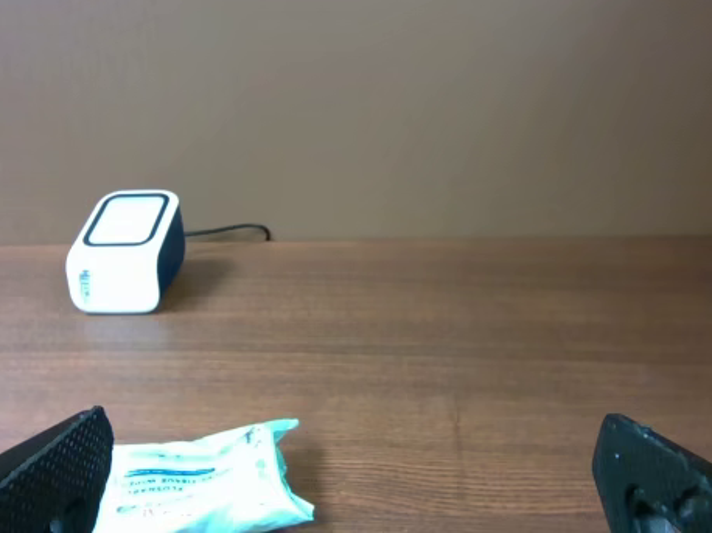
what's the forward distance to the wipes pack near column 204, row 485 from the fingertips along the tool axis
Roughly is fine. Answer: 12 cm
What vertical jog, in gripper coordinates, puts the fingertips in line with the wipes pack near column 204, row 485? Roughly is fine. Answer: 16 cm down
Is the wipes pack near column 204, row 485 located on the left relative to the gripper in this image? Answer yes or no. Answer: yes
